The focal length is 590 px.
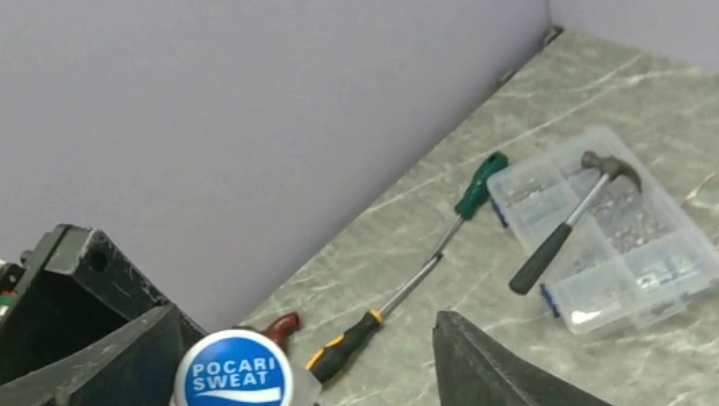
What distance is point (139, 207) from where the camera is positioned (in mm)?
594

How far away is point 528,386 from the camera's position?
0.300 ft

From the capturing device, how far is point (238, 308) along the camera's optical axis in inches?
28.37

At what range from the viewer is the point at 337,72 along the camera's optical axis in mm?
666

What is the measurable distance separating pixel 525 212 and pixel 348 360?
9.31 inches

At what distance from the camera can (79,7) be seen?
1.615ft

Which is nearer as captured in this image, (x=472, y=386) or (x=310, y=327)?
(x=472, y=386)

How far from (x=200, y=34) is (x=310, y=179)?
0.707ft

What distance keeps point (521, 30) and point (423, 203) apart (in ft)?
0.926

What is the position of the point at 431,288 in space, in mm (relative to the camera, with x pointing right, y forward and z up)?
(76, 633, -92)

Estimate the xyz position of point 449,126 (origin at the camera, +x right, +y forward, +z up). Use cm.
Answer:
(11.7, 80.0, 9.9)

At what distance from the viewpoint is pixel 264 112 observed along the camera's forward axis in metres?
0.633

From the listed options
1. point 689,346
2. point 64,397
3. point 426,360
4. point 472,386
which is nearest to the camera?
point 64,397

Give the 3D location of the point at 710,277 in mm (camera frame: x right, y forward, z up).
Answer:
(288, 496, -62)

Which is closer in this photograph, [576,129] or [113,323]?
[113,323]

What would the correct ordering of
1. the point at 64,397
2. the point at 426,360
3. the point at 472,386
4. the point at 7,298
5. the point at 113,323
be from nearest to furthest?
the point at 64,397 → the point at 472,386 → the point at 7,298 → the point at 113,323 → the point at 426,360

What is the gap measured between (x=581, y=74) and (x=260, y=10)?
0.402 m

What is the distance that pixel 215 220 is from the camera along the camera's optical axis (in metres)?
0.651

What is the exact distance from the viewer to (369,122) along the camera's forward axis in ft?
2.361

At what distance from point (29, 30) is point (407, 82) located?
16.22 inches

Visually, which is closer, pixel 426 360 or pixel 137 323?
pixel 137 323

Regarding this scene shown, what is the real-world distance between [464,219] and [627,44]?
0.307 metres

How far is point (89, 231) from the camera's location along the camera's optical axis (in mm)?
202
